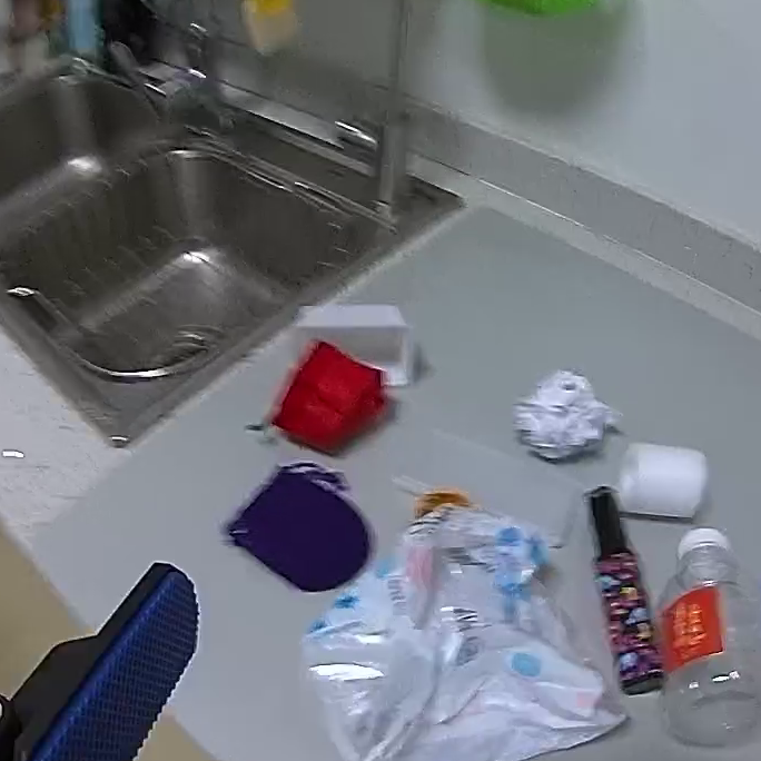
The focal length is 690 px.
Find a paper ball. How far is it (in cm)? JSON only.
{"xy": [564, 414], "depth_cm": 41.8}
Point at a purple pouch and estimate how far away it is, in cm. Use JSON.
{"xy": [300, 536], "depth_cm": 37.3}
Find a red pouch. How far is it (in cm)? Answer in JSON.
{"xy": [328, 397], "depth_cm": 40.5}
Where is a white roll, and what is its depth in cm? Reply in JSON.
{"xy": [662, 481], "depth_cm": 39.6}
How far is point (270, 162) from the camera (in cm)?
68.1
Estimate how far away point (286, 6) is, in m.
0.503
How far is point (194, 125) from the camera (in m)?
0.718
